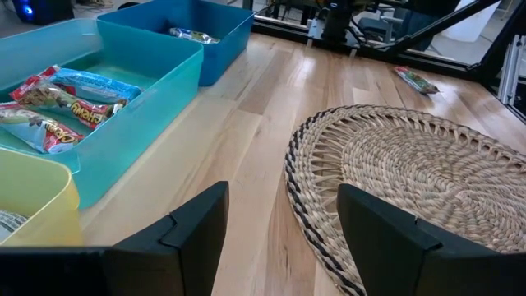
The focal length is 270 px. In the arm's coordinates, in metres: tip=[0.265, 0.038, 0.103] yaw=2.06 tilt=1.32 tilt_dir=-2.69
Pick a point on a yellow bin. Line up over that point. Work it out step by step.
Yellow bin: at (39, 194)
Going straight down, the gripper lands: below the image
Offset right in the image ≈ -0.152 m
Offset up in the image ≈ 0.047 m
Image right, in the arm's axes = (cos(yaw), sin(yaw)) = (cos(2.06), sin(2.06)) = (-0.470, 0.883)
Image up, in the arm's axes = (-sin(yaw), cos(yaw)) = (-0.883, -0.470)
Move = offset right · image right + offset up · image up = -0.152 · (-0.470, 0.883) + 0.047 · (-0.883, -0.470) = (0.030, -0.156) m
Target = tip + move = (0.265, 0.038) + (0.030, -0.156) = (0.295, -0.118) m
Length of the move = √(0.030² + (-0.156)²) = 0.159 m
Lined up already (within 0.02 m)? 0.159 ≥ 0.02, so no
